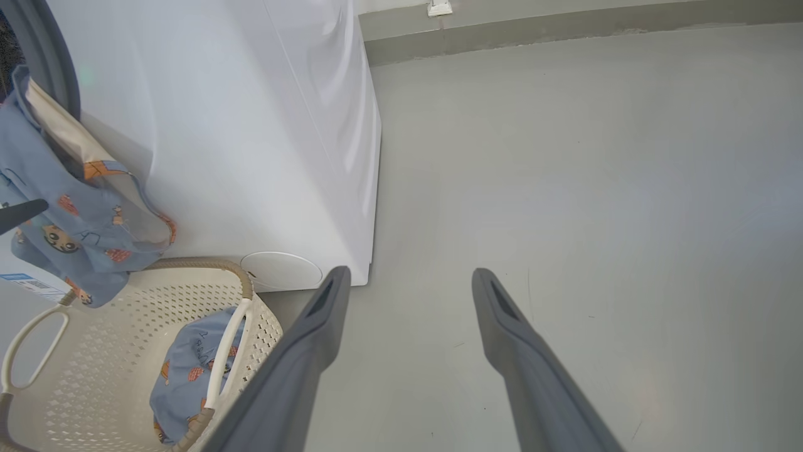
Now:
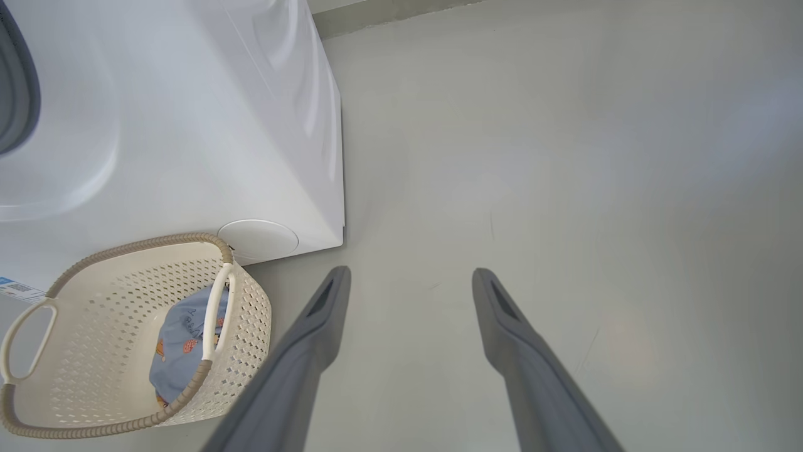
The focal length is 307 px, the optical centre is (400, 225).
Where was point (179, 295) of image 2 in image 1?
[193, 314]
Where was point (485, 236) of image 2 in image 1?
[523, 297]
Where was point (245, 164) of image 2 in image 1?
[279, 199]
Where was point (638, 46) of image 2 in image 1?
[703, 105]
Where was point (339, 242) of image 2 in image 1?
[363, 281]
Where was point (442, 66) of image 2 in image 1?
[489, 105]
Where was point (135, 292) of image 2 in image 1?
[150, 306]
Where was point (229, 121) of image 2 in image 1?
[269, 156]
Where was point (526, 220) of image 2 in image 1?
[571, 285]
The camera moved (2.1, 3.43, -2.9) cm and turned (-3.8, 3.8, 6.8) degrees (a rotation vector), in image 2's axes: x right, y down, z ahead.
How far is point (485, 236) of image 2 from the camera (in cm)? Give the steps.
In image 1: (523, 297)
Lens distortion: small
With the camera's turn undone = (523, 297) rotated by (3.8, -3.8, -6.8) degrees = (505, 261)
Shift in y = 261 − 236 = 25 px
Pixels from centre = 261 − 225 = 36 px
Depth = (focal length × move down − pixels from centre × move ahead) ÷ shift = (307 × 3.43 − 36 × (-2.9)) ÷ 25 = (1053.01 − (-104.4)) ÷ 25 = 1157.41 ÷ 25 = 46.3 cm
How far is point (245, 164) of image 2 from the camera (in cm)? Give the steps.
In image 1: (279, 199)
Lens distortion: small
With the camera's turn undone = (279, 199) rotated by (3.8, -3.8, -6.8) degrees = (250, 194)
Shift in y = 194 − 164 = 30 px
Pixels from centre = 194 − 225 = -31 px
Depth = (focal length × move down − pixels from centre × move ahead) ÷ shift = (307 × 3.43 − (-31) × (-2.9)) ÷ 30 = (1053.01 − 89.9) ÷ 30 = 963.11 ÷ 30 = 32.1 cm
